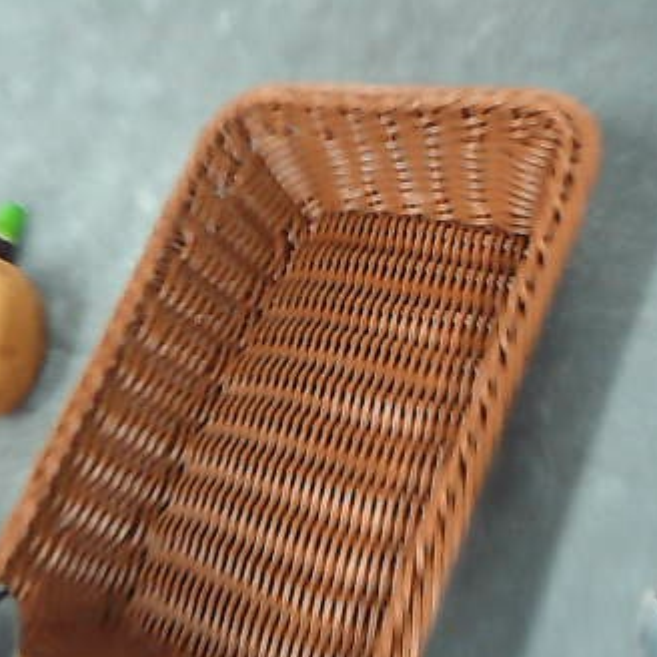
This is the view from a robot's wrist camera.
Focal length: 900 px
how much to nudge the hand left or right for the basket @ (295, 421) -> The lateral offset of the basket @ (295, 421) from the gripper fingertips is 2.3 cm to the left.
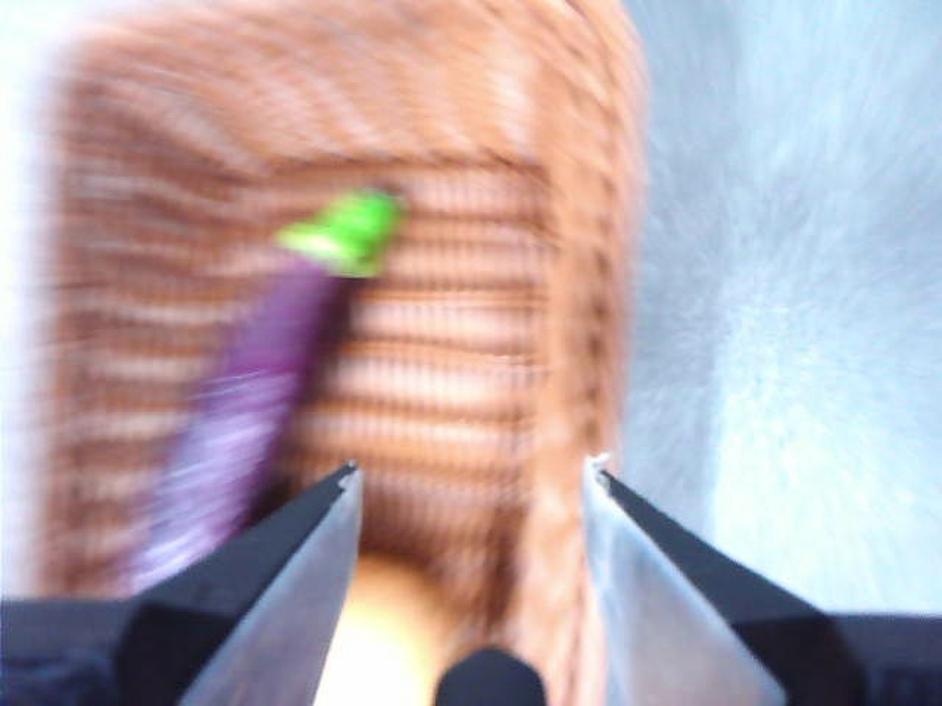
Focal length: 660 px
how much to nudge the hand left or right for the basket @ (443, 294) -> The lateral offset of the basket @ (443, 294) from the gripper fingertips is 1.4 cm to the left.
